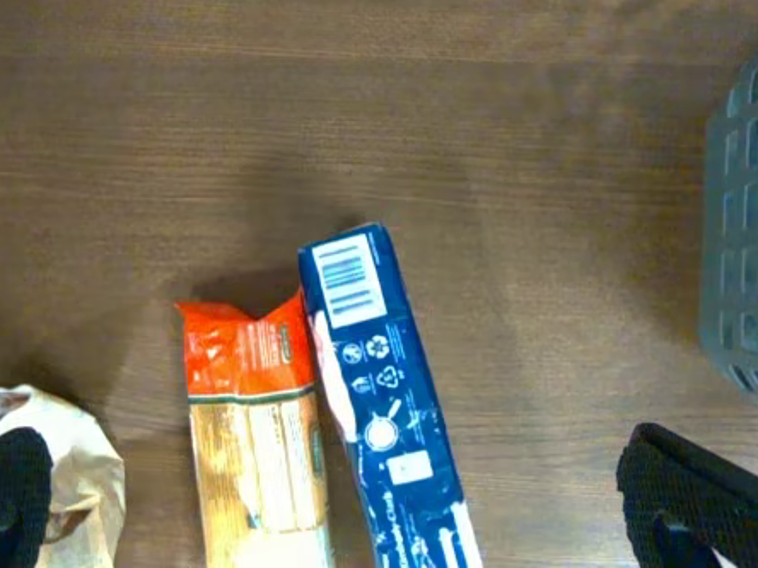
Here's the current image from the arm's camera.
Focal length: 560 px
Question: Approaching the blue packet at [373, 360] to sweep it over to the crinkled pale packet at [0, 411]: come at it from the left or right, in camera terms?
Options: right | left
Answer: right

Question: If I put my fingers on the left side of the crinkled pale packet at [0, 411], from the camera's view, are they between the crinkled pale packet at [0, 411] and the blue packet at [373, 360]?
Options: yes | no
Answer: no

